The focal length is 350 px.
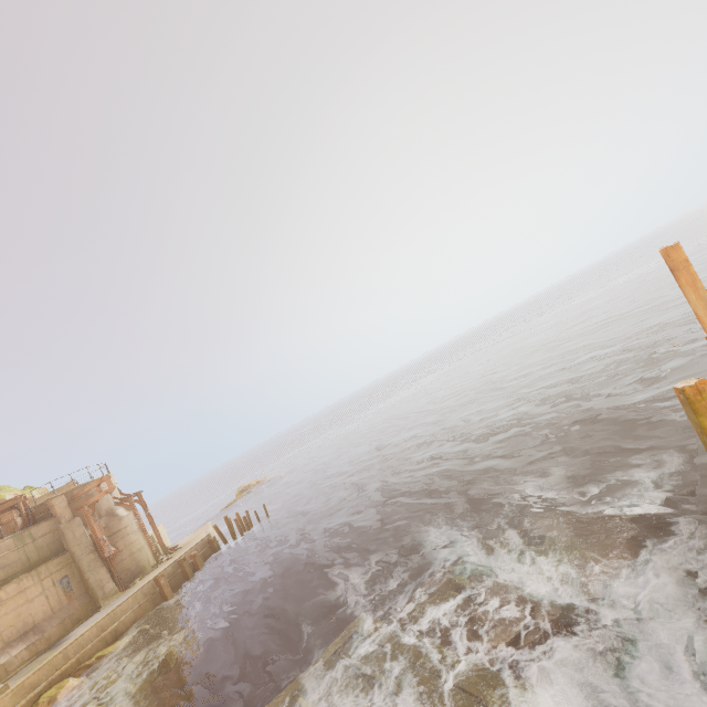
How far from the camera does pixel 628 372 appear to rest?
65.4 feet

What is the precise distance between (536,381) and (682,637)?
24714 mm

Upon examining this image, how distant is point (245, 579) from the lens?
65.8 feet

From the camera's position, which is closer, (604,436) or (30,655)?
(604,436)

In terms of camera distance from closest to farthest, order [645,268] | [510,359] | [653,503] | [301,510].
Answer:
[653,503], [301,510], [510,359], [645,268]

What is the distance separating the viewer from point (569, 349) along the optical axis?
34219 millimetres

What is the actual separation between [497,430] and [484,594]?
14.7m

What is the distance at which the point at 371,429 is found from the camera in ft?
176

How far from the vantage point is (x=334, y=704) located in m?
7.58

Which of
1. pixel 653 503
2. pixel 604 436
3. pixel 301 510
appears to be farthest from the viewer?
pixel 301 510

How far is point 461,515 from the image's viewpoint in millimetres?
14289

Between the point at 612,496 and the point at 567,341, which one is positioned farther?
the point at 567,341

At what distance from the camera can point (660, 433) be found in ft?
41.0

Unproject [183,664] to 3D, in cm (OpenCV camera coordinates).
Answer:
(-646, 1185, 1347)

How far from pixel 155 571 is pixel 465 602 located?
21.8 m

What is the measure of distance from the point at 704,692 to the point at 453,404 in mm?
33192

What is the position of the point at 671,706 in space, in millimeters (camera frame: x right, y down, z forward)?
(4819, 5355, 5363)

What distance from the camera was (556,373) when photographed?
28.0 meters

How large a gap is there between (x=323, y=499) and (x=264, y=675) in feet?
56.3

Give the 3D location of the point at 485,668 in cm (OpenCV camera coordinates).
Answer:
(249, 595, 667)

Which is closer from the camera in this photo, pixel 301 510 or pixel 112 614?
pixel 112 614

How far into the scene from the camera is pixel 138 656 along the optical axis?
1584 centimetres

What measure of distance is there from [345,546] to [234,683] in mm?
6889
